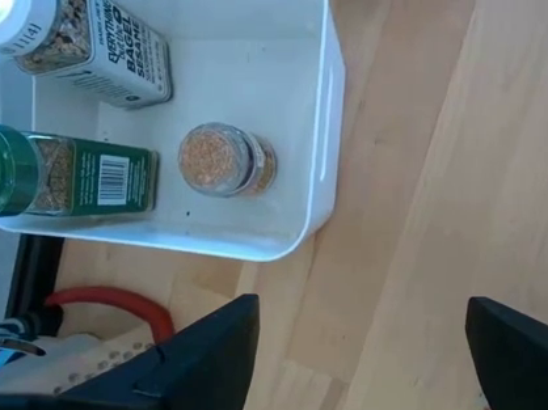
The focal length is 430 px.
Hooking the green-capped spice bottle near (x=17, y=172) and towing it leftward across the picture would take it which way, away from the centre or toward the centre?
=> Away from the centre
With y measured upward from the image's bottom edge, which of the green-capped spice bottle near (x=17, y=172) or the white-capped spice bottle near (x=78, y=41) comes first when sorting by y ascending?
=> The green-capped spice bottle
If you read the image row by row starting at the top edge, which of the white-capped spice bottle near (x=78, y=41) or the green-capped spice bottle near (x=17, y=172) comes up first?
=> The white-capped spice bottle
